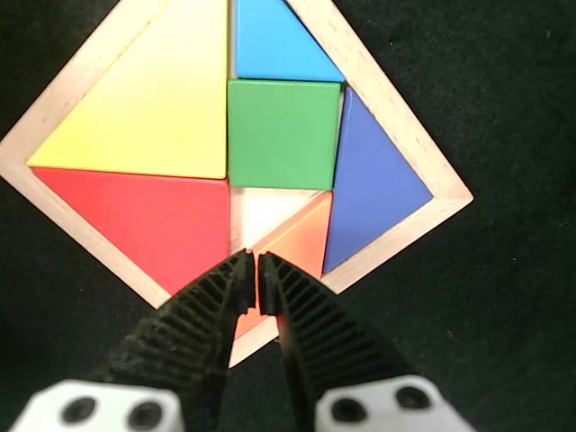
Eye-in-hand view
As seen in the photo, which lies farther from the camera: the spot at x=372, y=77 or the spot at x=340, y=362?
The spot at x=372, y=77.
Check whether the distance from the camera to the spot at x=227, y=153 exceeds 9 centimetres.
Yep.
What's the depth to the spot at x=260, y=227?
Around 15.3 centimetres.
